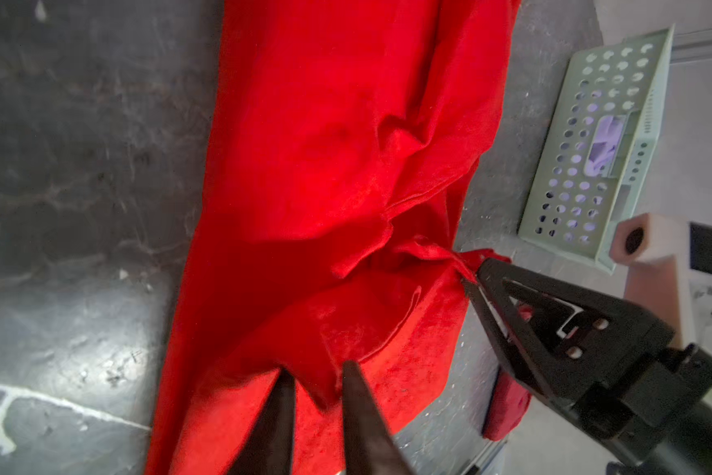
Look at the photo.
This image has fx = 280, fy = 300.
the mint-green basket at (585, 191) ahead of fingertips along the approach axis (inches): 9.5
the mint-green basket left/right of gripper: right
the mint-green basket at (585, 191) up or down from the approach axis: down
